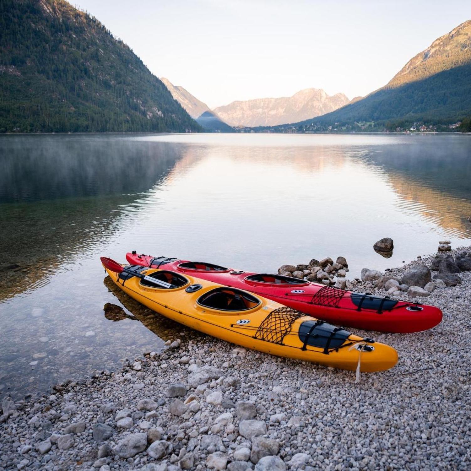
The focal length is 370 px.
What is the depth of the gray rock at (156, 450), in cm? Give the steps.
Opposite edges: (146, 450), (167, 450)
Actual size ~ 28.0 cm
Apparent size = 167 - 146 = 21 px
Depth = focal length * actual size / apparent size = 370 * 28.0 / 21 = 493.3 cm
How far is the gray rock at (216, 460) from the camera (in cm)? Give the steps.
Opposite edges: (206, 460), (227, 460)
Actual size ~ 28.0 cm
Apparent size = 227 - 206 = 21 px
Depth = focal length * actual size / apparent size = 370 * 28.0 / 21 = 493.3 cm
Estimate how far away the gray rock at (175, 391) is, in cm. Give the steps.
Opposite edges: (166, 391), (186, 389)
Actual size ~ 35.6 cm
Apparent size = sqrt((186 - 166)**2 + (391 - 389)**2) = 20 px
Depth = focal length * actual size / apparent size = 370 * 35.6 / 20 = 658.6 cm
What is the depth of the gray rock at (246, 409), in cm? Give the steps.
Opposite edges: (235, 410), (256, 410)
Actual size ~ 32.2 cm
Apparent size = 256 - 235 = 21 px
Depth = focal length * actual size / apparent size = 370 * 32.2 / 21 = 567.3 cm
